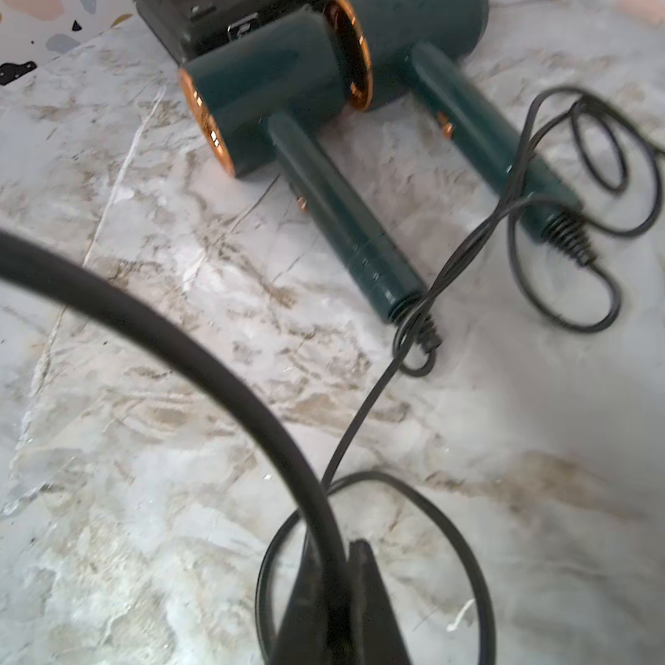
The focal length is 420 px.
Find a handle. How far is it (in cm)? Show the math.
Pixel: (382, 272)
Edge pixels: (319, 228), (360, 198)
Apparent span = √((360 - 319)² + (228 - 198)²) = 51 px
Real span ≈ 3.0 cm
Depth = focal length · real span / apparent span = 420 · 3.0 / 51 = 24.7 cm
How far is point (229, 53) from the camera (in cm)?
29.1
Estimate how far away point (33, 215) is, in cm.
35.1
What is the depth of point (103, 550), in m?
0.22
